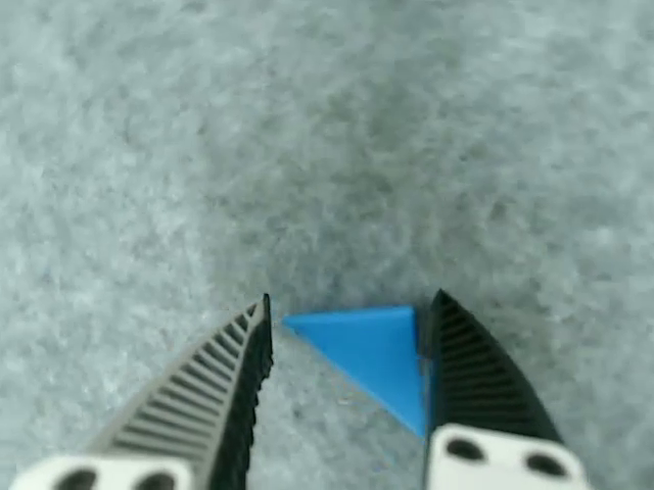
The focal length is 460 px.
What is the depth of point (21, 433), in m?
0.135
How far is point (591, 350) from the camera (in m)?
0.118
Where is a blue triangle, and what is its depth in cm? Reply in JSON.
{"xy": [373, 350], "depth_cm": 12.0}
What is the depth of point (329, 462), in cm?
12.7
